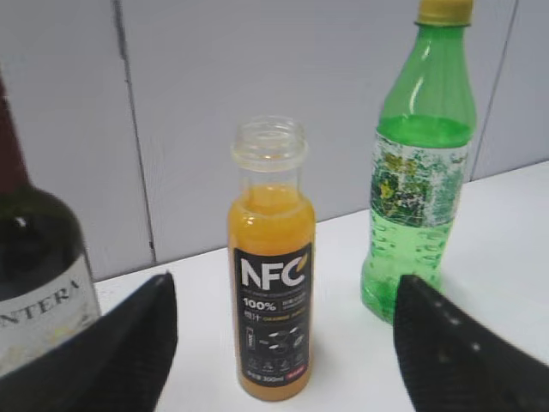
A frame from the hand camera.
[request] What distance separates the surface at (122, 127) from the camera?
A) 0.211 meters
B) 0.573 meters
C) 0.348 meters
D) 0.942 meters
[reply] C) 0.348 meters
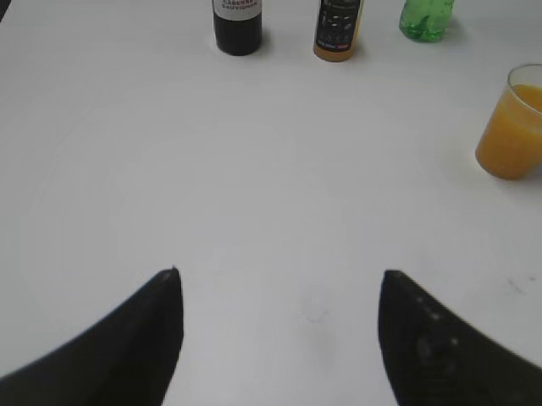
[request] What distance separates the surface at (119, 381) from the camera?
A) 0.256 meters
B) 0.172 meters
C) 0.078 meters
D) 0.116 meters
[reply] C) 0.078 meters
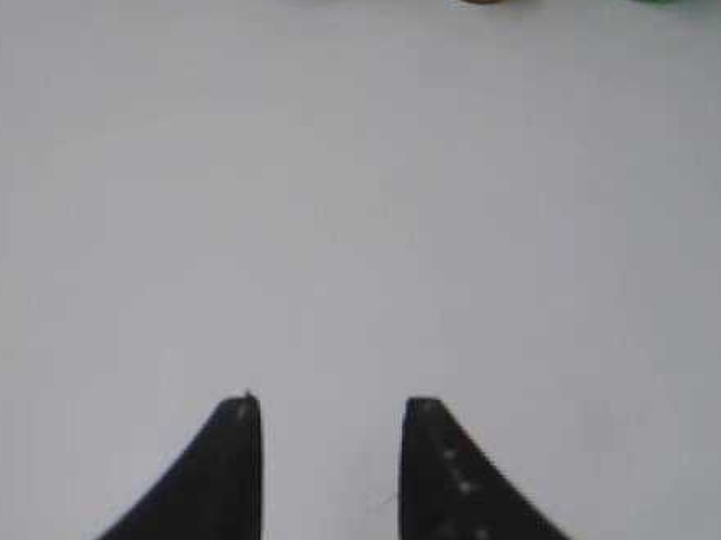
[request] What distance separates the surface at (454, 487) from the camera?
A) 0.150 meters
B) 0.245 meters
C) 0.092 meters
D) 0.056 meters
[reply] C) 0.092 meters
